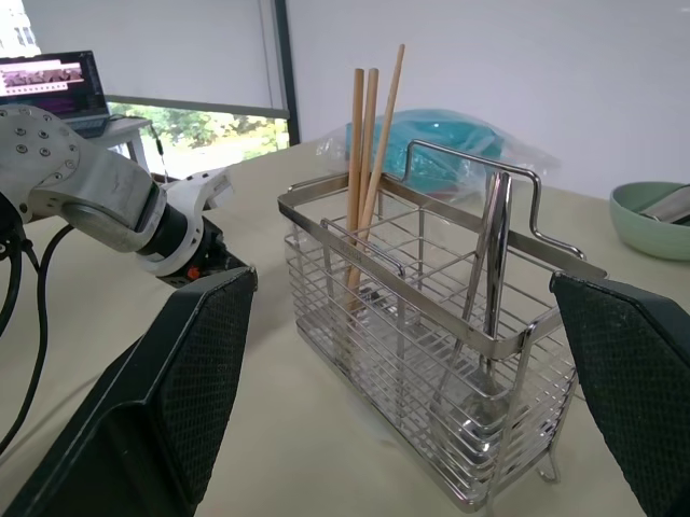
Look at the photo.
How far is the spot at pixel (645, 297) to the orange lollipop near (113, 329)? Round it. No orange lollipop visible
Point to the laptop screen. (46, 78)
